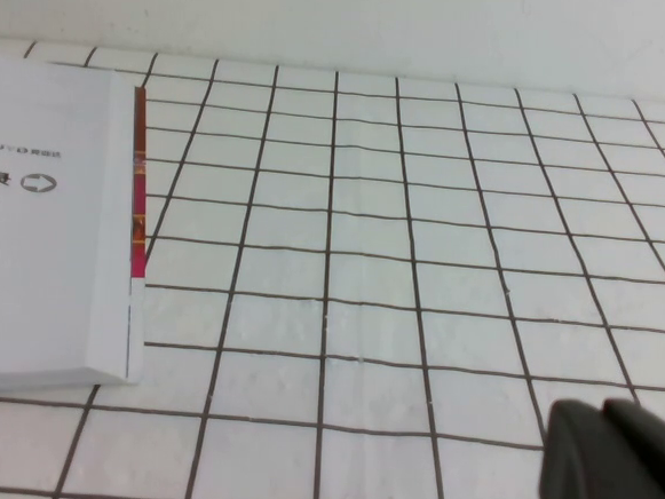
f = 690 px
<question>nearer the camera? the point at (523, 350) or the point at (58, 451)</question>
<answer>point at (58, 451)</answer>
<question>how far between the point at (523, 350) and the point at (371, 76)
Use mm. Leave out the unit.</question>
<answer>304</answer>
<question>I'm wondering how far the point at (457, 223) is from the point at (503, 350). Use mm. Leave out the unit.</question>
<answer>106</answer>
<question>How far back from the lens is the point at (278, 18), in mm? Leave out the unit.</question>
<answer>551</answer>
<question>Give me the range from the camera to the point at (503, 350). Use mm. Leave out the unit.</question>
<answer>353</answer>
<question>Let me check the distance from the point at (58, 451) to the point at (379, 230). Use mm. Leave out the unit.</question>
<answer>218</answer>
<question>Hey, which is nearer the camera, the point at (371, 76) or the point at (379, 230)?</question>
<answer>point at (379, 230)</answer>
